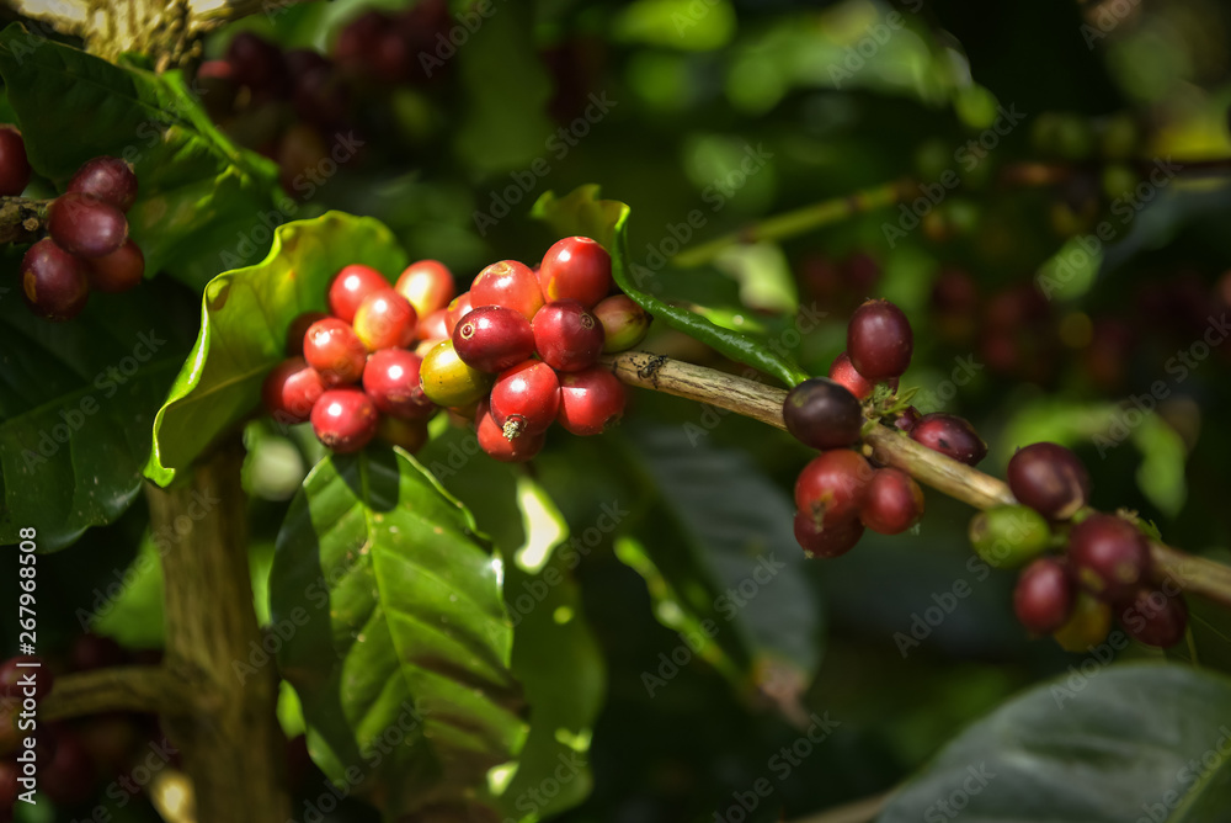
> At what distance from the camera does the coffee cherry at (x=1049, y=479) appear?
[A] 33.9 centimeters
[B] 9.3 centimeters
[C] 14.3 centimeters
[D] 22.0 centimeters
D
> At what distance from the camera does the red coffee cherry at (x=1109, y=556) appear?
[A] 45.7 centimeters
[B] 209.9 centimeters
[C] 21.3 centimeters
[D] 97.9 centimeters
C
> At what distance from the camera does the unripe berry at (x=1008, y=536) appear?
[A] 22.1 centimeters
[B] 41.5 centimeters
A
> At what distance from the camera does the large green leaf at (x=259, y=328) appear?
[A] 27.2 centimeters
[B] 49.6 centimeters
A
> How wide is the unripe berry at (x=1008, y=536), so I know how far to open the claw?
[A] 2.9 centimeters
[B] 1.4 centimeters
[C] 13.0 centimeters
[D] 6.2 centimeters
B
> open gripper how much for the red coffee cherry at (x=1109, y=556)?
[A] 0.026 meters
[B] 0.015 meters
B
